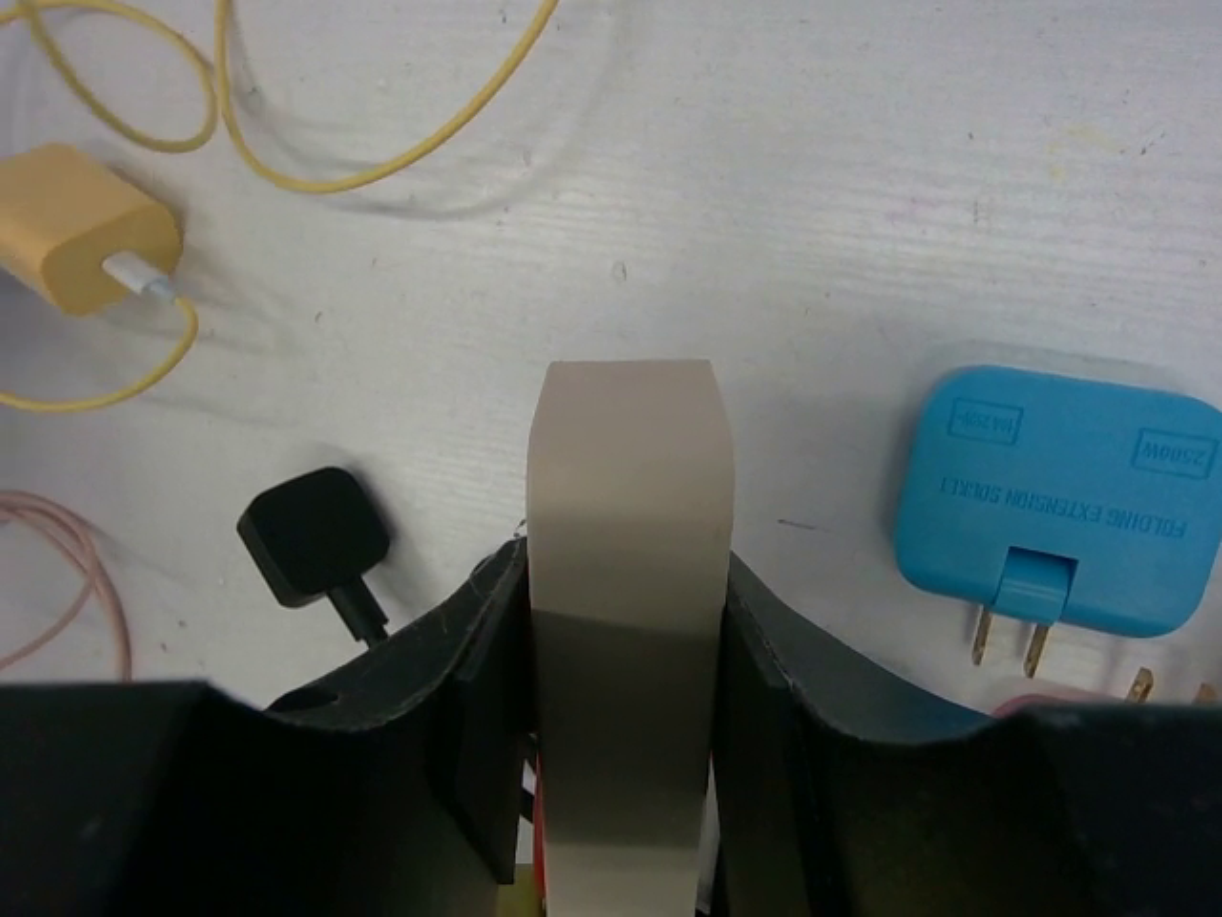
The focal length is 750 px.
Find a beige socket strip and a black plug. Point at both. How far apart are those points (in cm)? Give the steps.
Beige socket strip: at (631, 469), depth ≈ 9.9 cm
Black plug: at (312, 533), depth ≈ 22.4 cm
Offset in the image plane ≈ 9.7 cm
Depth offset = 22.4 - 9.9 = 12.5 cm
Straight-line distance = √(offset in the image plane² + depth offset²) = √(9.7² + 12.5²) = 15.8 cm
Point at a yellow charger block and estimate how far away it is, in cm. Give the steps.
Pixel: (69, 211)
Opposite edges: (37, 291), (113, 174)
Apparent span = √((113 - 37)² + (291 - 174)²) = 140 px
Physical span ≈ 4.1 cm
Distance from the camera = focal length × physical span / apparent span = 750 × 4.1 / 140 = 22.0 cm
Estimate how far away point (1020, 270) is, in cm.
17.4
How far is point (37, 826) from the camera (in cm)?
3.1
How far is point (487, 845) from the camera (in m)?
0.09
